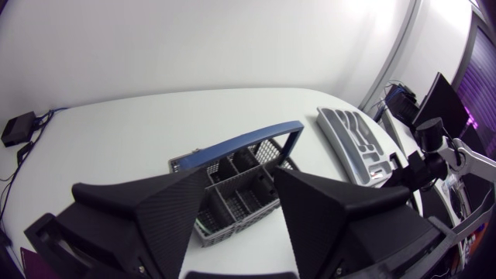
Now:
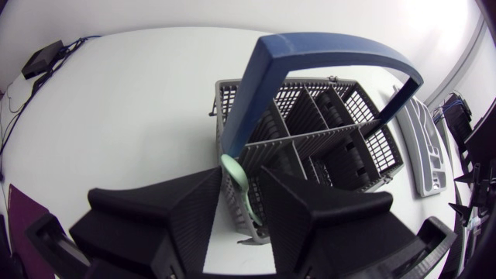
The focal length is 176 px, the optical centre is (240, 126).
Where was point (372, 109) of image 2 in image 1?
[277, 148]
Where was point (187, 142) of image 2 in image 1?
hidden
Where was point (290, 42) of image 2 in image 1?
[190, 162]
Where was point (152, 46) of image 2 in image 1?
[115, 119]
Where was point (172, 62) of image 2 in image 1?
[134, 133]
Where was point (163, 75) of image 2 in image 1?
[130, 146]
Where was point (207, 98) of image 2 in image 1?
[165, 160]
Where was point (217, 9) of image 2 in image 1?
[160, 78]
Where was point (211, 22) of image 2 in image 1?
[157, 89]
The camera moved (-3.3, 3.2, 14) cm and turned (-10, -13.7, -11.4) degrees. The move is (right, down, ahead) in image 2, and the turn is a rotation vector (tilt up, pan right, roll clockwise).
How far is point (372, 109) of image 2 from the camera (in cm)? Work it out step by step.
Match in image 1: (277, 148)
Lens distortion: too large to triangulate
Depth ≈ 19.9 cm
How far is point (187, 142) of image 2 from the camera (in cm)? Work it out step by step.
Match in image 1: hidden, so can't triangulate
Depth ≈ 25.8 cm
